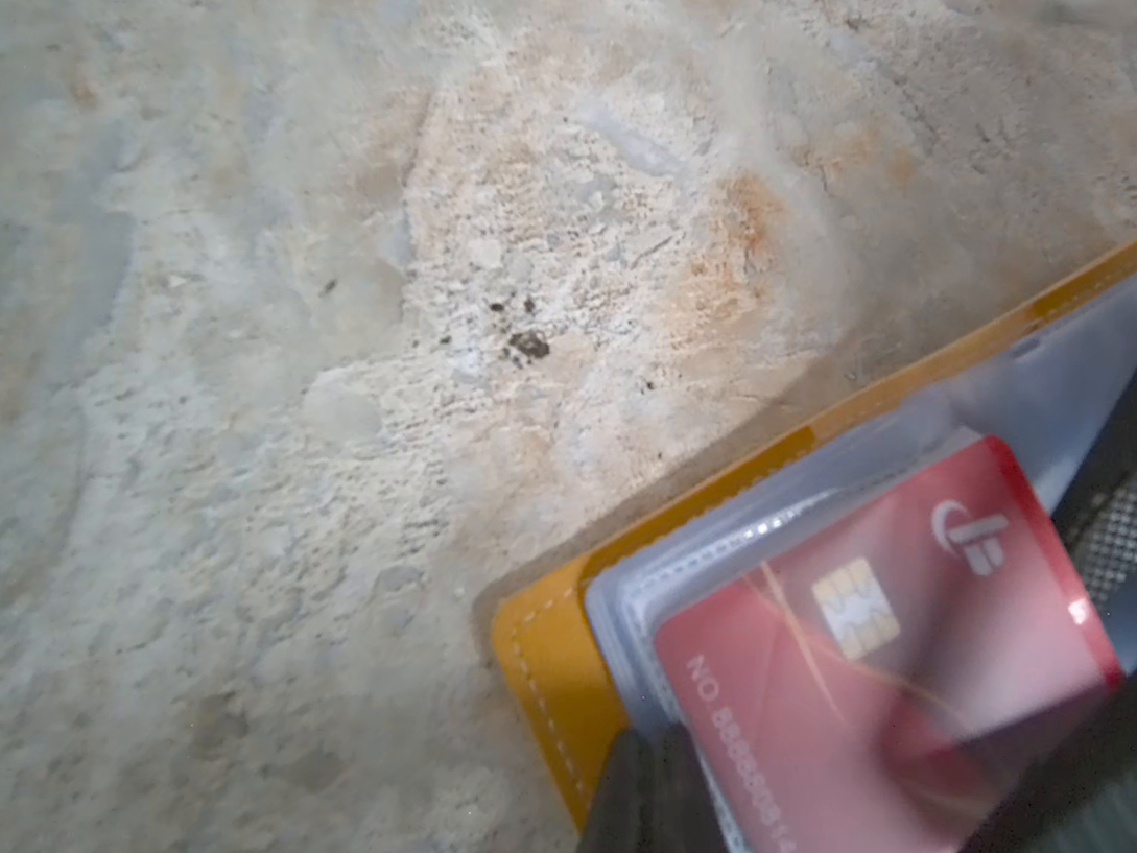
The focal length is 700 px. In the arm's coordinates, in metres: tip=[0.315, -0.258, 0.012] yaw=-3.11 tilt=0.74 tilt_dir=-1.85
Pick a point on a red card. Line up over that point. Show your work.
Red card: at (865, 674)
Going straight down, the gripper lands at: (626, 752)
Error right in the image ≈ 0.026 m
Error up in the image ≈ 0.011 m
Image right, in the arm's axes = (cos(yaw), sin(yaw)) = (cos(-3.11), sin(-3.11)) = (-1.000, -0.032)
Image up, in the arm's axes = (-sin(yaw), cos(yaw)) = (0.032, -1.000)
Move = error right × image right + error up × image up = 0.026 × (-1.000, -0.032) + 0.011 × (0.032, -1.000) = (-0.026, -0.012) m
Target = tip + move = (0.315, -0.258) + (-0.026, -0.012) = (0.289, -0.270) m
Length of the move = √((-0.026)² + (-0.012)²) = 0.029 m
Lined up already (within 0.02 m)? 0.029 ≥ 0.02, so no
